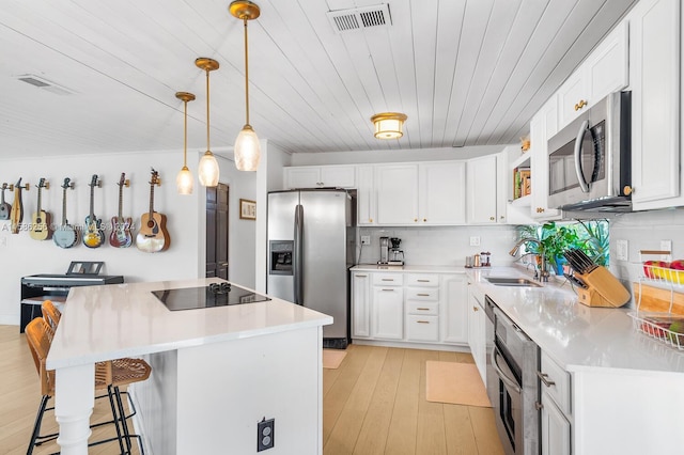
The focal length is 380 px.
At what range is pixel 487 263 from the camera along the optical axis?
14.5 ft

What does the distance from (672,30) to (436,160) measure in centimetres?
333

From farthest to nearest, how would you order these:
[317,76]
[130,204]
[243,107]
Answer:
[130,204], [243,107], [317,76]

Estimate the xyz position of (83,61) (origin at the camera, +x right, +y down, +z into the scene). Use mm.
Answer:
(-1595, -1027, 2369)

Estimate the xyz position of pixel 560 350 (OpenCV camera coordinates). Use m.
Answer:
(0.77, 0.43, 1.35)

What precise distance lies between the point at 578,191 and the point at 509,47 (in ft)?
3.12

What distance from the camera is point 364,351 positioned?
4141mm

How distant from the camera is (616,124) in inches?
59.9

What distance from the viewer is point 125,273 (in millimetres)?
5051

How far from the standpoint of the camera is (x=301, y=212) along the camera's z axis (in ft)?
13.8

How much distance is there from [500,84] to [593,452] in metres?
2.38

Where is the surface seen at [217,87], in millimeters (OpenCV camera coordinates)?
(-912, -1030, 2809)

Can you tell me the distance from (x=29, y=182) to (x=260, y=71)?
4.81m

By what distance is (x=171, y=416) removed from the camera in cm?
155

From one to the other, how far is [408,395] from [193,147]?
373cm

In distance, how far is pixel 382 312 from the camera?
4281mm

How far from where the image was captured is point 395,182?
4.55 meters

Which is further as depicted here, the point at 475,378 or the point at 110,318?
the point at 475,378

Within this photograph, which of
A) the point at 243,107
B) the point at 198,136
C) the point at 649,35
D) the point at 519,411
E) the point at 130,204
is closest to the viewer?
the point at 649,35

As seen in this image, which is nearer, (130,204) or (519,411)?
(519,411)

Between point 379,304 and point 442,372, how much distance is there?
3.34 ft

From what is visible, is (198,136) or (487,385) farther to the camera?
(198,136)

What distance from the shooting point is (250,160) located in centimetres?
198
